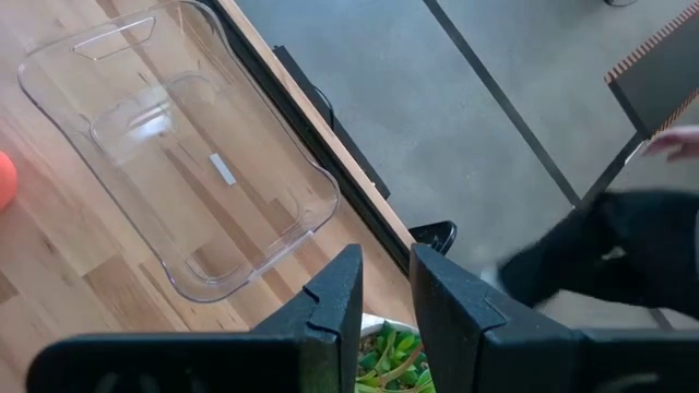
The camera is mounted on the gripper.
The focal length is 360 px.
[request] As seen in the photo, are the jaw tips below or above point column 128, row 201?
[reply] below
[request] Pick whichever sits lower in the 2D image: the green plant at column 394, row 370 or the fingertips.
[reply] the green plant at column 394, row 370
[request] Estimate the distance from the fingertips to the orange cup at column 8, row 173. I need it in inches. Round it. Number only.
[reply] 16
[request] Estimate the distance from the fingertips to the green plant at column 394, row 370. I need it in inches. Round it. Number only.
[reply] 9
